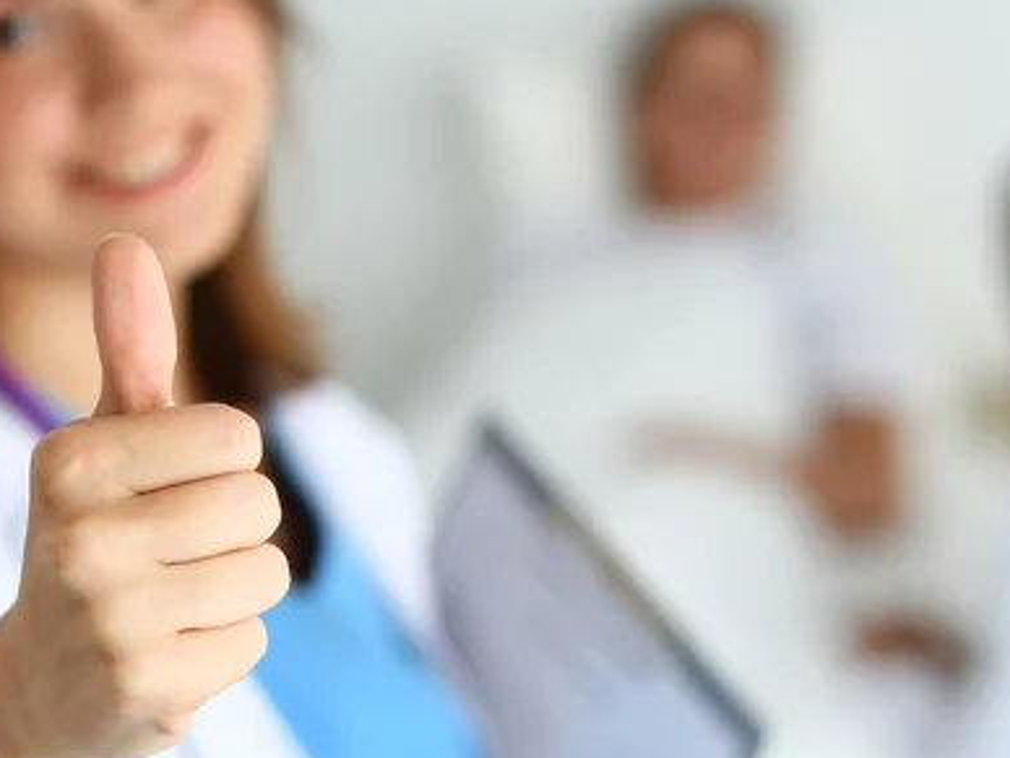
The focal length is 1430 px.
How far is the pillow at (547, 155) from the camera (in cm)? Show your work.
Opposite edges: (516, 54), (516, 235)
True size ≈ 22.0 cm
Apparent size = 235 - 54 = 181 px
Distance = focal length * true size / apparent size = 1430 * 22.0 / 181 = 173.8 cm
